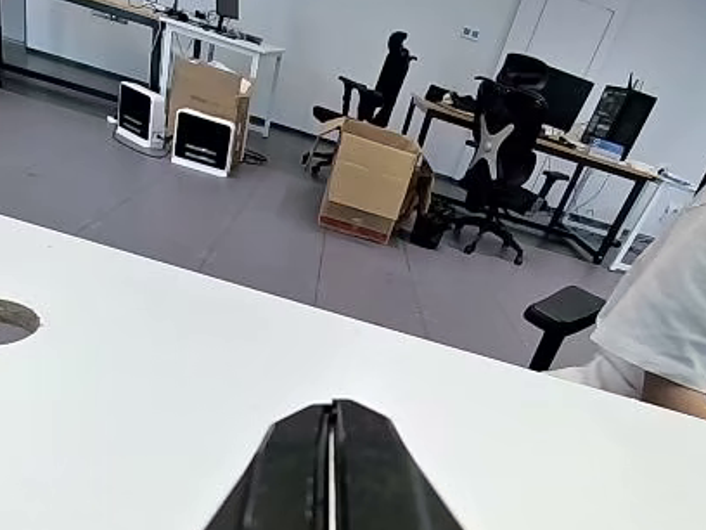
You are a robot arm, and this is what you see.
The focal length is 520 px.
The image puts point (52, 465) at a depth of 21.9 cm.
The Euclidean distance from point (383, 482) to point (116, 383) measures 25.0 cm.
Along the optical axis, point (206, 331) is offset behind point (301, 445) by 26.4 cm.
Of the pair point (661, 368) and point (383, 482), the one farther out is point (661, 368).
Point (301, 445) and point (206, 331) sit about 27.8 cm from each other.
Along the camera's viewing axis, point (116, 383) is 27.5 cm out.
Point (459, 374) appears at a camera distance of 39.4 cm.
